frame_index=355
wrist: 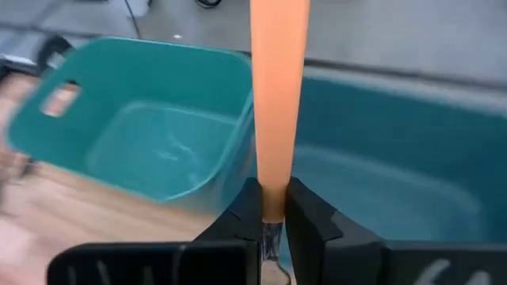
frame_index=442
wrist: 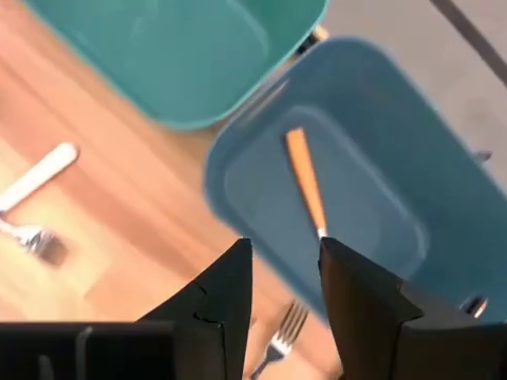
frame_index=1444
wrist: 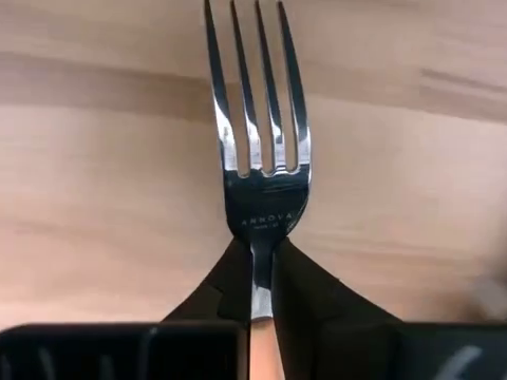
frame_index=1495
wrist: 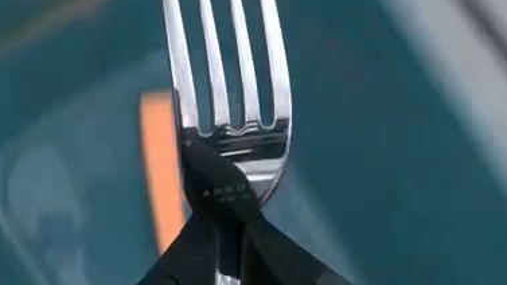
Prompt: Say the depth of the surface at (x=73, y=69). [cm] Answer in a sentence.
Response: From the lens, the surface at (x=73, y=69) is about 19.8 centimetres away.

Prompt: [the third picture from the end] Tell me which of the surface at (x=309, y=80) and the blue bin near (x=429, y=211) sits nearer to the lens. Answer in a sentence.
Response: From the camera's viewpoint, the closer of the surface at (x=309, y=80) and the blue bin near (x=429, y=211) is the surface at (x=309, y=80).

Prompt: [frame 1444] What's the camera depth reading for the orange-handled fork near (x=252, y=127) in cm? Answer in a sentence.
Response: From the lens, the orange-handled fork near (x=252, y=127) is about 8.7 centimetres away.

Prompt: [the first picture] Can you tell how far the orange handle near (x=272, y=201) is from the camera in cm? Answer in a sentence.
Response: The distance between the lens and the orange handle near (x=272, y=201) is 10.1 centimetres.

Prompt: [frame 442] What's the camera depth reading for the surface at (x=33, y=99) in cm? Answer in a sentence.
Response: Measured from the camera, the surface at (x=33, y=99) is 33.4 centimetres away.

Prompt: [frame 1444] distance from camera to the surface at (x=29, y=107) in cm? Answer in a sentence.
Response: From the lens, the surface at (x=29, y=107) is about 10.6 centimetres away.

